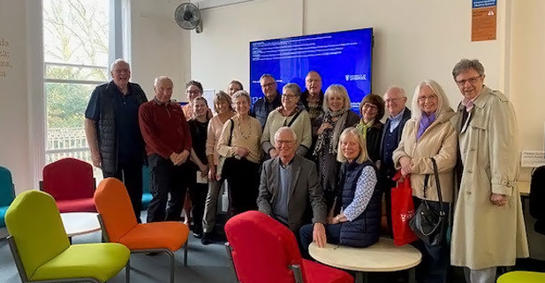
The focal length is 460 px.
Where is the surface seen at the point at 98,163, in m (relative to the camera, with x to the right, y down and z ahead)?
(-1.60, 0.20, 4.18)

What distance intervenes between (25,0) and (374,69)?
3856 millimetres

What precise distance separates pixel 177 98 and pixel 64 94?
1.86m

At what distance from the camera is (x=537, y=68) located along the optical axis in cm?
387

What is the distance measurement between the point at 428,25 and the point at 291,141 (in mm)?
1999

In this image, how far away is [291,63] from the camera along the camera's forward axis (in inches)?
206

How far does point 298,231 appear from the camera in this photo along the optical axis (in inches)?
128

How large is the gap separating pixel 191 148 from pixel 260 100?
2.70ft

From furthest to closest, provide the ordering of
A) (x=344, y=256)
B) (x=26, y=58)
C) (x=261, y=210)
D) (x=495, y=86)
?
(x=26, y=58) > (x=495, y=86) > (x=261, y=210) > (x=344, y=256)

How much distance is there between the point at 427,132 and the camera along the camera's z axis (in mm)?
2928

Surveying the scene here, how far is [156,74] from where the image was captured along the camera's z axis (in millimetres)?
6775

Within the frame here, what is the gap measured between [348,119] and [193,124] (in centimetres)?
177

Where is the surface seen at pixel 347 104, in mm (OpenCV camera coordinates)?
(612, -299, 3730)

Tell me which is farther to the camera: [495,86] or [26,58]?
[26,58]

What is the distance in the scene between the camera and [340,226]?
9.74ft

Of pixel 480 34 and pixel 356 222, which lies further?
pixel 480 34

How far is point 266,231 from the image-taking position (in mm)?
2034

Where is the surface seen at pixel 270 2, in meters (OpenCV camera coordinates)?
(-0.02, -1.66, 5.45)

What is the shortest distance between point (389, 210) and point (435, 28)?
192cm

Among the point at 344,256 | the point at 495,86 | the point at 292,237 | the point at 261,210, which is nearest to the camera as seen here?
the point at 292,237

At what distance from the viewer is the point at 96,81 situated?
609 centimetres

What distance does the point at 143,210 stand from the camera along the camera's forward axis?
211 inches
